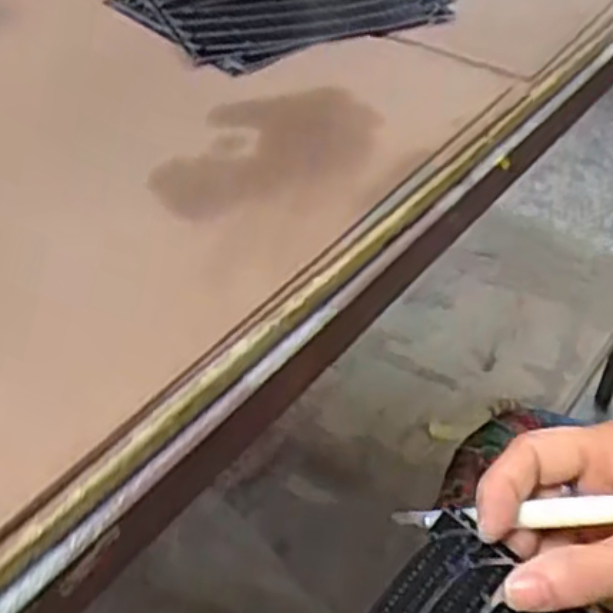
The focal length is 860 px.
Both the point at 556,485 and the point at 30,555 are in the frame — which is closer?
the point at 30,555

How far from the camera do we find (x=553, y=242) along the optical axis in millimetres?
1072

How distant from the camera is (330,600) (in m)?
0.767

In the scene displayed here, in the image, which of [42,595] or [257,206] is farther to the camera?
[257,206]

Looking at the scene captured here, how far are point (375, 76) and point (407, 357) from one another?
0.574 metres

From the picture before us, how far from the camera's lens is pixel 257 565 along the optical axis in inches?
32.07

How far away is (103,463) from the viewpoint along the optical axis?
268mm

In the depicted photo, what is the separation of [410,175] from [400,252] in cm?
4.0

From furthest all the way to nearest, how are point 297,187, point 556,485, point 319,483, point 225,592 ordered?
point 319,483 > point 225,592 > point 297,187 > point 556,485

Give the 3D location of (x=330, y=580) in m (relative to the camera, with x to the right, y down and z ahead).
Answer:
(0.022, 0.249, 0.785)

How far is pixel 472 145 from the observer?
0.413m

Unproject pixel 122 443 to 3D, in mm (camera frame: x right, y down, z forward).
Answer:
(-59, 44, 274)

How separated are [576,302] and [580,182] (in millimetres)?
587

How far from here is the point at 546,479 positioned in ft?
1.091

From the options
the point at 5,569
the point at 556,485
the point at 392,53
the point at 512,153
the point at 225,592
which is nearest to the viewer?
the point at 5,569

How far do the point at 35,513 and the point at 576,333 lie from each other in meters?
0.861

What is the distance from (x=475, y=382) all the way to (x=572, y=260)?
0.735ft

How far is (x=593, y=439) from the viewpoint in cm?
32.6

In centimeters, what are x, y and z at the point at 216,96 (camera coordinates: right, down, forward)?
(-4.5, -10.6, 43.2)

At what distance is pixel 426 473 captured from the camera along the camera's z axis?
0.897m

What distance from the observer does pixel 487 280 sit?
1046mm

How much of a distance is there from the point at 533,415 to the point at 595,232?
99.6cm
